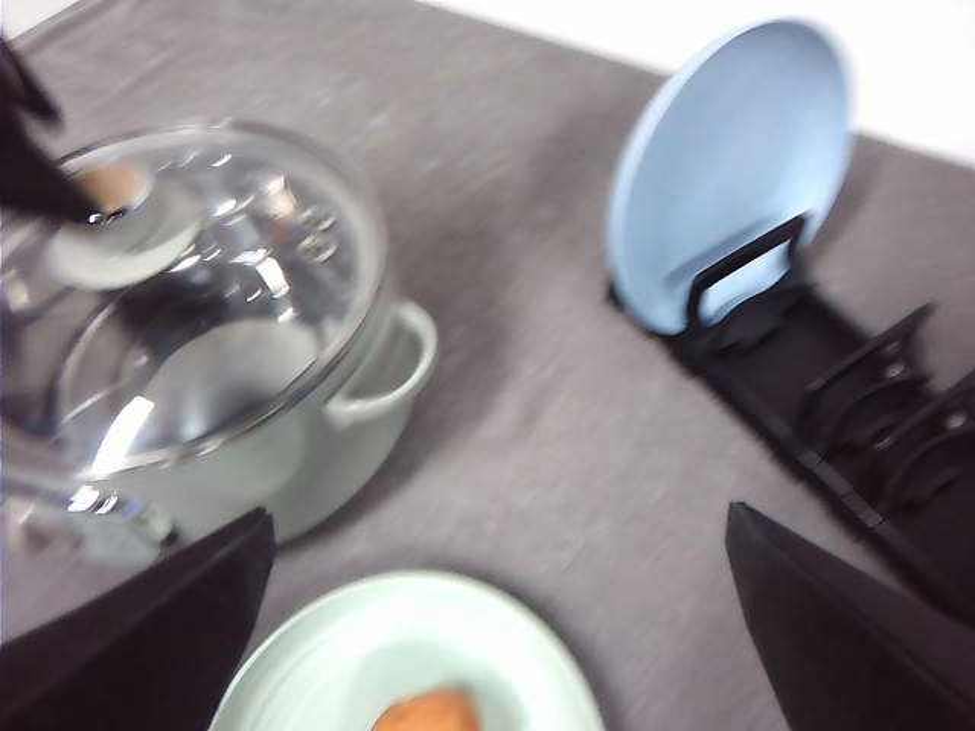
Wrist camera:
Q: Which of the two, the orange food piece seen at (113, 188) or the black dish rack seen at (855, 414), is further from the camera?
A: the black dish rack
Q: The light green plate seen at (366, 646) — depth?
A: about 15.0 inches
